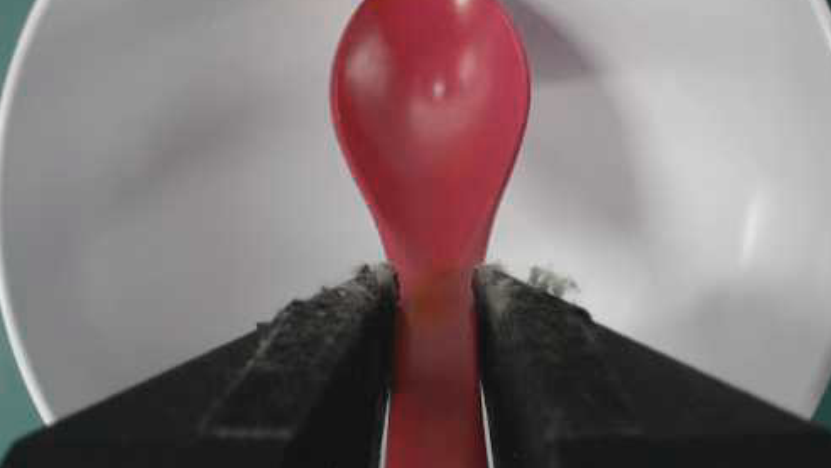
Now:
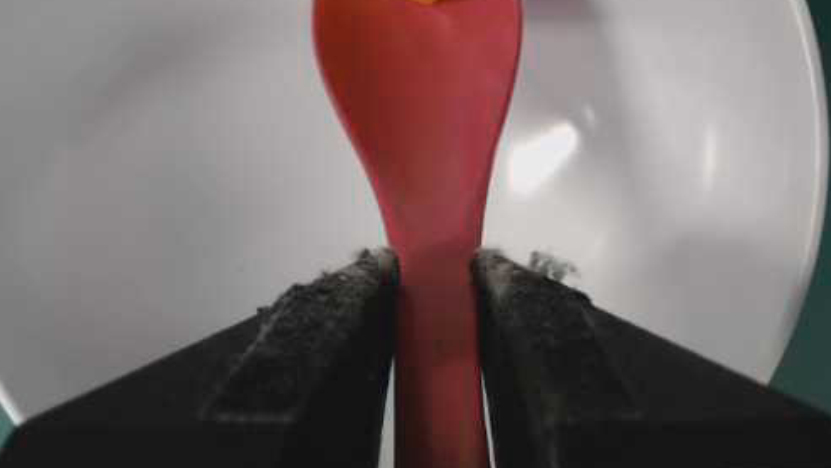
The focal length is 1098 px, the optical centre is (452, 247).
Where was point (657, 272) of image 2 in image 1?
[681, 327]
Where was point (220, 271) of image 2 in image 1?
[247, 287]
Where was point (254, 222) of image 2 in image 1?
[286, 243]
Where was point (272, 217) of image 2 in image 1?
[304, 241]
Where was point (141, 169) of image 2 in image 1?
[185, 177]
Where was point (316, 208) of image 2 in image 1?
[348, 237]
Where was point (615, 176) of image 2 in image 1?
[645, 233]
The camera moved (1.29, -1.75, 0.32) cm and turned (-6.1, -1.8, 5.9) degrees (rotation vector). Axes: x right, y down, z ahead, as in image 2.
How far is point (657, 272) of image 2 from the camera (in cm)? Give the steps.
Match in image 1: (681, 327)
Lens distortion: small
Without the rotation = (681, 327) rotated by (6.1, 1.8, -5.9) degrees = (718, 184)
Disparity in y = 184 - 272 = -88 px
Pixels from centre = 184 - 247 = -63 px
Depth = (focal length * move down - pixels from centre * move ahead) / disparity = (1098 * (-1.75) - (-63) * 0.32) / (-88) = (-1921.5 - (-20.16)) / (-88) = -1901.34 / (-88) = 21.6 cm
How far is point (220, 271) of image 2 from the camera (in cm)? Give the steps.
Match in image 1: (247, 287)
Lens distortion: small
Without the rotation = (247, 287) rotated by (6.1, 1.8, -5.9) degrees = (281, 189)
Disparity in y = 189 - 271 = -82 px
Pixels from centre = 189 - 247 = -58 px
Depth = (focal length * move down - pixels from centre * move ahead) / disparity = (1098 * (-1.75) - (-58) * 0.32) / (-82) = (-1921.5 - (-18.56)) / (-82) = -1902.94 / (-82) = 23.2 cm
